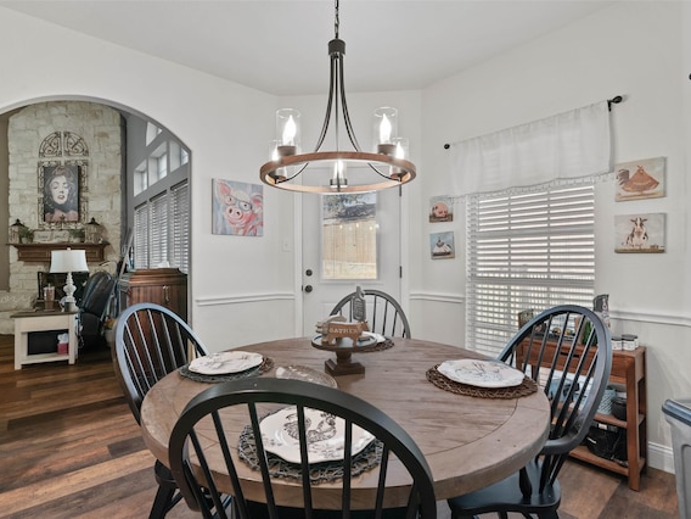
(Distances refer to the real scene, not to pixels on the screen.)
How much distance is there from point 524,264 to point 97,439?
3125 mm

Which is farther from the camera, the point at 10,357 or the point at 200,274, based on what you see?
the point at 10,357

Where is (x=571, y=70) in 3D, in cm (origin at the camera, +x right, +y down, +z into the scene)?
(147, -123, 251)

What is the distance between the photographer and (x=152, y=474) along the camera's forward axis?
205 cm

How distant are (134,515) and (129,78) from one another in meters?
2.77

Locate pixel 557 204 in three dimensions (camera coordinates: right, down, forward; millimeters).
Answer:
(1419, -371, 2575)

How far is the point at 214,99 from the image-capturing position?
126 inches

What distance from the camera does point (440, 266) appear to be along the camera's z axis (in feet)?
10.8

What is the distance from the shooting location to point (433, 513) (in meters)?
0.64

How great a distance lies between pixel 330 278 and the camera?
3533 millimetres

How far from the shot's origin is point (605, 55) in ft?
7.70

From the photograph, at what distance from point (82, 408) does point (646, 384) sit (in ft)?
12.6

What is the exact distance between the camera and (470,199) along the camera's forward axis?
121 inches

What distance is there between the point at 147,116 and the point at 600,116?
3.10 m

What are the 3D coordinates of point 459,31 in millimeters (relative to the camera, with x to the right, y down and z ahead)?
(764, -1537, 2575)

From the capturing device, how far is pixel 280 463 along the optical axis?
0.78m

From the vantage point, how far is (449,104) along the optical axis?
10.6ft

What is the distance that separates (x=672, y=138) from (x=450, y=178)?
4.54 ft

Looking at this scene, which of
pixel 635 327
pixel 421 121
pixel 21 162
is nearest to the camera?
pixel 635 327

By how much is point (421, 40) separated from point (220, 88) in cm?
171

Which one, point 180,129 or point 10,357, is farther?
point 10,357

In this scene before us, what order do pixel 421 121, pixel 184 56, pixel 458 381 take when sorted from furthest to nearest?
pixel 421 121 > pixel 184 56 > pixel 458 381

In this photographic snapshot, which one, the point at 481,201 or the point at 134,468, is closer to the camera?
the point at 134,468
